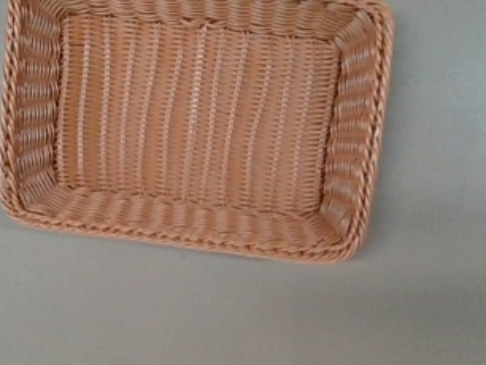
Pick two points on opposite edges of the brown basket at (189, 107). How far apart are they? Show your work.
True size ≈ 34.5 cm
Edges: (3, 85), (379, 132)
Apparent size = √((379 − 3)² + (132 − 85)²) = 379 px
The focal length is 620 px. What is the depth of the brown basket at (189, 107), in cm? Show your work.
Depth = focal length × true size / apparent size = 620 × 34.5 / 379 = 56.4 cm
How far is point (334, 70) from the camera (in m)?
0.602
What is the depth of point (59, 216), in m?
0.586
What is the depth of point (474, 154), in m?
0.614
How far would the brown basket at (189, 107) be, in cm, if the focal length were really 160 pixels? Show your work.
Depth = focal length × true size / apparent size = 160 × 34.5 / 379 = 14.6 cm
